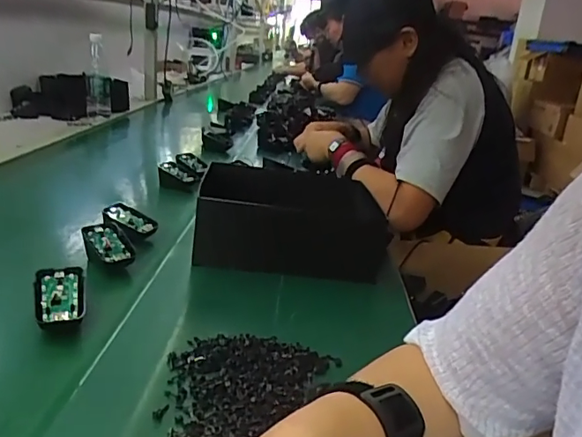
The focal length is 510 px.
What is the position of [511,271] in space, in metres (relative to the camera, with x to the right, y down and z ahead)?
(0.127, 0.031, 0.297)

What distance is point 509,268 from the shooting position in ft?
0.99

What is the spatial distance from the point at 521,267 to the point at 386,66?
694mm

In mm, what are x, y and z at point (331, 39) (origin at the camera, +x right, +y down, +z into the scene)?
(143, -637, 1829)

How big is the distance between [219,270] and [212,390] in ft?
0.72

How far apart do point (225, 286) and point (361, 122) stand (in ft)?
5.20

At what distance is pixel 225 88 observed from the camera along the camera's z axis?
2755 mm

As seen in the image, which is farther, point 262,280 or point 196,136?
point 196,136

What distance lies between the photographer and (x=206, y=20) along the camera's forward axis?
96.60 inches

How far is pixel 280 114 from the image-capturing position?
1.48 metres

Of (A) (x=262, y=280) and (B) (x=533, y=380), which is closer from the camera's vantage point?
(B) (x=533, y=380)

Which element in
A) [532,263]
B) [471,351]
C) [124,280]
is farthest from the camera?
[124,280]

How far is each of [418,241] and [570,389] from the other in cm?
76.7

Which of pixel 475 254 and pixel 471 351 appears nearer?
pixel 471 351

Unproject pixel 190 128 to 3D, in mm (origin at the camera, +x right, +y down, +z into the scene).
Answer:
(-265, -239, 1364)

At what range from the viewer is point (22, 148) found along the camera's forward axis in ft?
3.28

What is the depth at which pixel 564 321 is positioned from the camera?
0.857 ft

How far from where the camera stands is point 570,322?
0.848 ft

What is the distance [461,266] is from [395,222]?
0.25m

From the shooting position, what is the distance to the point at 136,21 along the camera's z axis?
180.2 centimetres

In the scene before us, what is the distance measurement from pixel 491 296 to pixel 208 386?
22.9 centimetres

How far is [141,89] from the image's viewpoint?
1.68 metres

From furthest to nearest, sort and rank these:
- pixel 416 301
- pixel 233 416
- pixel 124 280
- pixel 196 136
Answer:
1. pixel 196 136
2. pixel 416 301
3. pixel 124 280
4. pixel 233 416
